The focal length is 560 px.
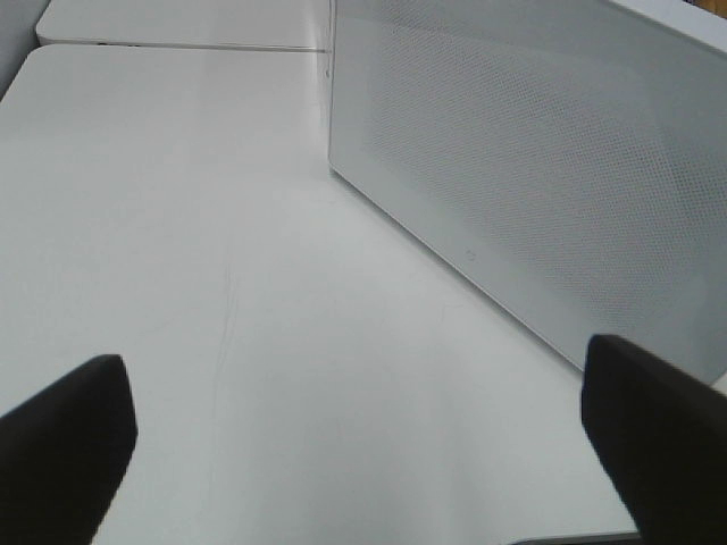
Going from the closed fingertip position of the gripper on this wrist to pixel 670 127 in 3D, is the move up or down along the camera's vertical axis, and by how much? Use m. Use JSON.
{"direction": "up", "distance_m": 0.090}

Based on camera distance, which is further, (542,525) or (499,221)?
(499,221)

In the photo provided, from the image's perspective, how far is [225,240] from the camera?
1.608 ft

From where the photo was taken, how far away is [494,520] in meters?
0.351

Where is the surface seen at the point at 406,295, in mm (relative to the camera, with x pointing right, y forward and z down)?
(37, 462, 40)

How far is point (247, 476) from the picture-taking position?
359mm

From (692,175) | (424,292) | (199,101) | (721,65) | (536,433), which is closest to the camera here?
(721,65)

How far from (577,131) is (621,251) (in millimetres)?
76

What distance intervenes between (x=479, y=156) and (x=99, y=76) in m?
0.476

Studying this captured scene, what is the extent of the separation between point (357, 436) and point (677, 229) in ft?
0.765

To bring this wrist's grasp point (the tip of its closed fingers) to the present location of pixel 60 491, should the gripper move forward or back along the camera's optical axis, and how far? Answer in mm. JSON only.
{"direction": "back", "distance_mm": 26}

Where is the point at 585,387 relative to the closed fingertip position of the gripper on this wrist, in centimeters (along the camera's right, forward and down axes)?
(4.8, 0.1, -0.2)

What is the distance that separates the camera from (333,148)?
20.91 inches

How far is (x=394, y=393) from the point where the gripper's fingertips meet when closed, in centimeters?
29.3

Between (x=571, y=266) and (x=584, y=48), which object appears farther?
(x=571, y=266)

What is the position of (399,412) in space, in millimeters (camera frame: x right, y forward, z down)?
(27, 394, 116)

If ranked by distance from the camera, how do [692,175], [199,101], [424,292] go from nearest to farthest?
[692,175] → [424,292] → [199,101]

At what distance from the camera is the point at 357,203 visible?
0.531 meters

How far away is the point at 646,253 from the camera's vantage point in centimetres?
32.0

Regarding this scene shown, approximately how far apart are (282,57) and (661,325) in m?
0.534

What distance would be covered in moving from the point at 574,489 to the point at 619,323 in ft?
0.369

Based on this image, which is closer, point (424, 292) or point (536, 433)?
point (536, 433)

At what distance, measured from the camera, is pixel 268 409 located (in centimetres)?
39.0

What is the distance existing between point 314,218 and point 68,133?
275mm

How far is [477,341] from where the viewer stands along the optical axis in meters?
0.437

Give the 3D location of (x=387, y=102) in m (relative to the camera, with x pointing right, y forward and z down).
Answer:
(0.021, 0.436, -0.113)

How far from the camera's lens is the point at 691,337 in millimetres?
322
